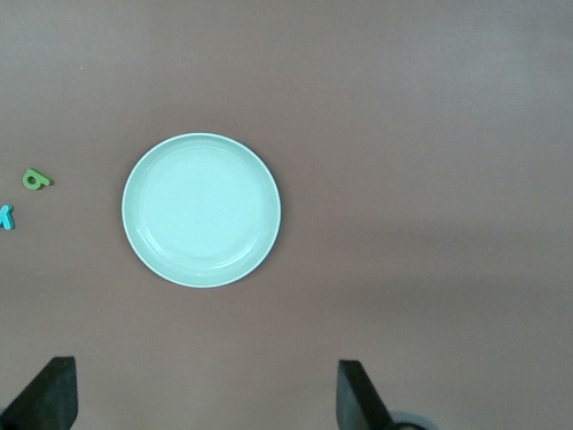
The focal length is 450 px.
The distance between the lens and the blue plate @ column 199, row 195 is 57.2 centimetres.
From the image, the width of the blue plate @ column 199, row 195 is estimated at 19.8 centimetres.
